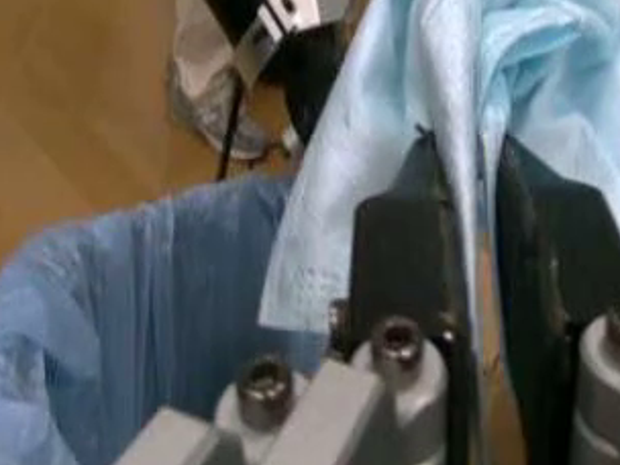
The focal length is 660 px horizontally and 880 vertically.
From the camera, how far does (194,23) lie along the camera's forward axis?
1604mm

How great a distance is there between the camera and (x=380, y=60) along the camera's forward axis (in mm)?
134

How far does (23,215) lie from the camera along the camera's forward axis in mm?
1446

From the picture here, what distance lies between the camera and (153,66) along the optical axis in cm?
187.3

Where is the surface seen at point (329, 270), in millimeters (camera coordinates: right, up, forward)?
(4, -5, 132)

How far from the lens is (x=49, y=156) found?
1570mm

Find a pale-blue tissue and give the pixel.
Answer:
(565, 115)

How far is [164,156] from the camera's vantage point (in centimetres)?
163.9

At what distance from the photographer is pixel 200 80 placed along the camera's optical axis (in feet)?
5.364

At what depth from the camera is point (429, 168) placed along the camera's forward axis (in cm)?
11.5
